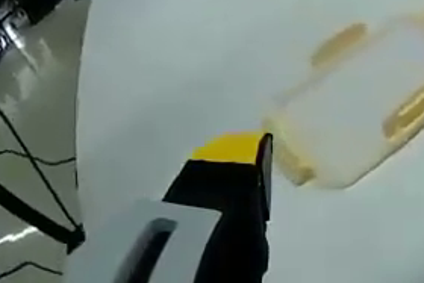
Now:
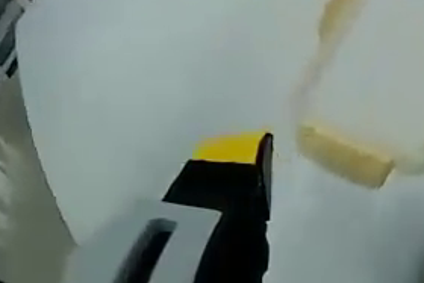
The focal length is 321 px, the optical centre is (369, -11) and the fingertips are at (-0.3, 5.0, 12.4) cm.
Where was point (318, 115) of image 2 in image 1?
[288, 122]
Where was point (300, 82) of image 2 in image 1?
[288, 94]
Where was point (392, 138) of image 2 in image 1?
[332, 159]
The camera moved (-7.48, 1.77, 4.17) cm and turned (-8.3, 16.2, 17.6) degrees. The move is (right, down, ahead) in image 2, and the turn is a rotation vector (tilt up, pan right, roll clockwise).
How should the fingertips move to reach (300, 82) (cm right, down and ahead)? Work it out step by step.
Match in image 1: (288, 94)
Lens distortion: small
With the camera's turn undone = (288, 94) rotated by (8.3, -16.2, -17.6) degrees = (221, 88)
Parallax in x = 221 − 300 = -79 px
Pixels from centre = 221 − 369 = -148 px
Depth = (focal length × move right − pixels from centre × move ahead) / parallax = (321 × (-7.48) − (-148) × 4.17) / (-79) = (-2401.08 − (-617.16)) / (-79) = -1783.92 / (-79) = 22.6 cm
Right of the camera ≈ -5.0 cm
Down from the camera ≈ 6.8 cm
From the fingertips = (right, down, depth) − fingertips = (-5.0, 6.8, 22.6) − (-0.3, 5.0, 12.4) = (-4.7, 1.8, 10.2) cm
Between the fingers? no
